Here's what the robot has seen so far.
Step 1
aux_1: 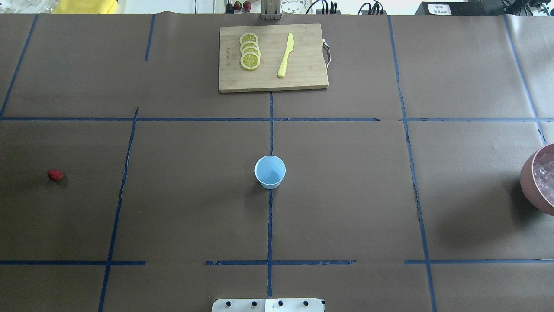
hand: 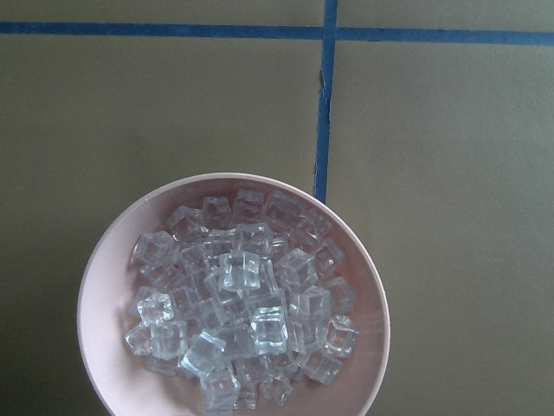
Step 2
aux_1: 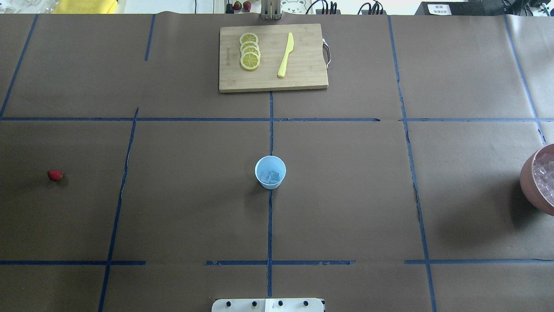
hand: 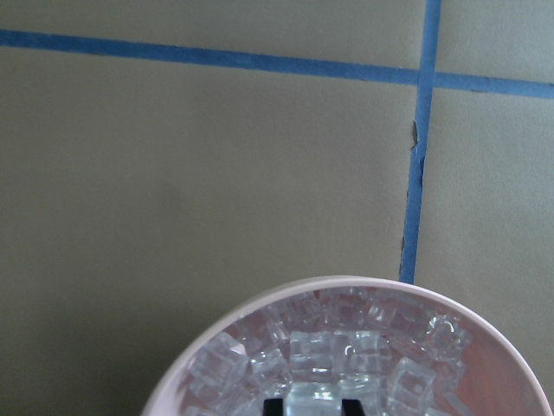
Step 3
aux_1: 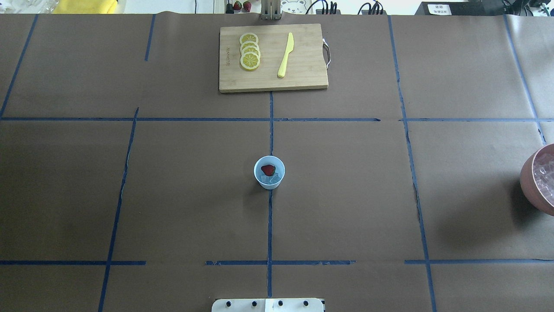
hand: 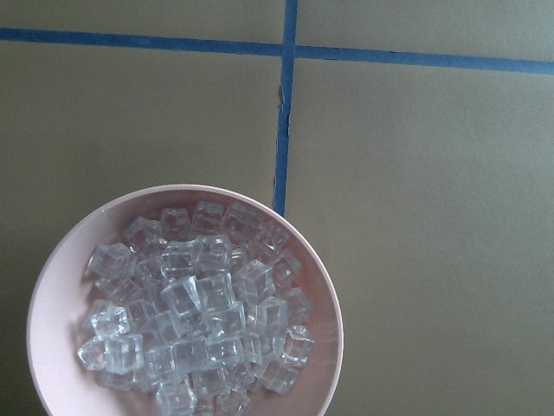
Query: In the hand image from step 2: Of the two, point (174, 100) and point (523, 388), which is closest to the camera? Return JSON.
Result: {"estimate": "point (523, 388)"}
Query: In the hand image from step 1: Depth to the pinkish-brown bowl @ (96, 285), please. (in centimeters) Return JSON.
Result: {"estimate_cm": 27.2}
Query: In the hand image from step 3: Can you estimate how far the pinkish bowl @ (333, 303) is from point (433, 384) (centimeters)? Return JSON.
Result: {"estimate_cm": 17.8}
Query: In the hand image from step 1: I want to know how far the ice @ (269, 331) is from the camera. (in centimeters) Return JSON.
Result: {"estimate_cm": 27.5}
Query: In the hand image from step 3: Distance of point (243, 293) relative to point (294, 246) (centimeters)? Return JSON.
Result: {"estimate_cm": 5.5}
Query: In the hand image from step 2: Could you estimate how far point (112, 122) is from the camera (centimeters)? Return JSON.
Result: {"estimate_cm": 25.8}
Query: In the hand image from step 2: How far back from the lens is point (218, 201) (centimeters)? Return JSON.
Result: {"estimate_cm": 26.6}
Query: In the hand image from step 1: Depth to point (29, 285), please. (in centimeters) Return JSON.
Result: {"estimate_cm": 36.9}
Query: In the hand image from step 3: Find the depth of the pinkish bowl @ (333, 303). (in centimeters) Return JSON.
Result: {"estimate_cm": 25.7}
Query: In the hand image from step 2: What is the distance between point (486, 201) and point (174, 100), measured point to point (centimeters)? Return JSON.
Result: {"estimate_cm": 22.1}
